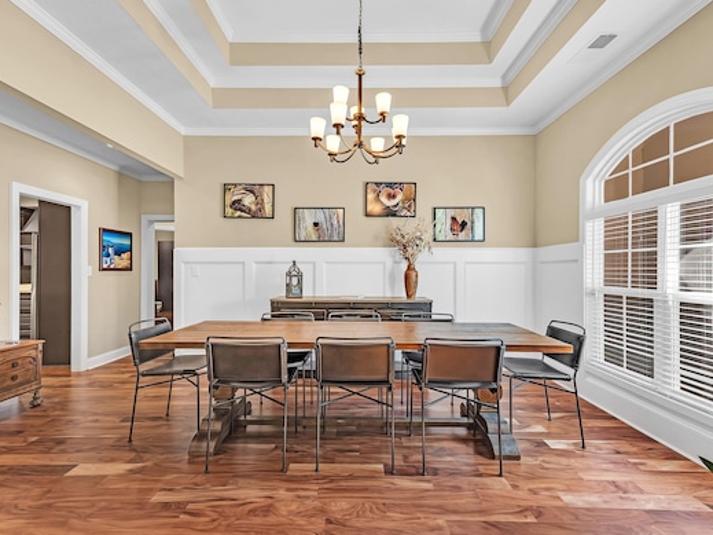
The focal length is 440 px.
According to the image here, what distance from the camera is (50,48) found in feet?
10.0

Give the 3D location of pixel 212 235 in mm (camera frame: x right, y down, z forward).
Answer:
(-1784, -393, 5489)

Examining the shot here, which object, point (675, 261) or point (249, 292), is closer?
point (675, 261)

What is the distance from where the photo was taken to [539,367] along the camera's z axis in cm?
311

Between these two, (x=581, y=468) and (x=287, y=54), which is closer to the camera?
(x=581, y=468)

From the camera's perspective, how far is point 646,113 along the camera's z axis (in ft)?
10.4

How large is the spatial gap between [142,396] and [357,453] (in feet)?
8.03

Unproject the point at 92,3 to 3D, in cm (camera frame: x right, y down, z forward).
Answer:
(-170, -170, 287)

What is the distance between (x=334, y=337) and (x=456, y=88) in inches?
130

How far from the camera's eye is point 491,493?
240cm

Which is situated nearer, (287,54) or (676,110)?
(676,110)

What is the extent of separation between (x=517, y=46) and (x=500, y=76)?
0.62 meters

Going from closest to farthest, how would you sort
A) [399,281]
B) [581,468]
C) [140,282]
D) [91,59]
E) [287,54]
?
1. [581,468]
2. [91,59]
3. [287,54]
4. [399,281]
5. [140,282]

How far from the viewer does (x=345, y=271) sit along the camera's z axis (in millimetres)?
5411

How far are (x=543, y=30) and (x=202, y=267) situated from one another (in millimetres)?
4389

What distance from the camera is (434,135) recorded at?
5356 millimetres

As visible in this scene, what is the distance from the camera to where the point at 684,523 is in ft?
6.92

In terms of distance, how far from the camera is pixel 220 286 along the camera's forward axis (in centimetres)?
547

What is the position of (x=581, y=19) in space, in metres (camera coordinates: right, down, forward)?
(1.59, -1.74, 3.05)

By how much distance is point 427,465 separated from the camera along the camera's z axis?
2.72 meters

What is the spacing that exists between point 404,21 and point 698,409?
3878mm

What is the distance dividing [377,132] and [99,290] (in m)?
4.10

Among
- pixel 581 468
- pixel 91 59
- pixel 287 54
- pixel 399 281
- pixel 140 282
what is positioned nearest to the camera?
pixel 581 468
